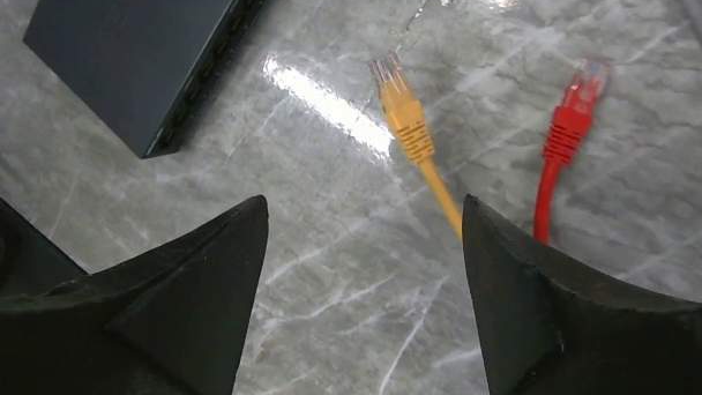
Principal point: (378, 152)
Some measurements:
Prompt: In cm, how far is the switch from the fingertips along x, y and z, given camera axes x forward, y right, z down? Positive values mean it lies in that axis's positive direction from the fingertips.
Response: (6.1, -9.0, -8.7)

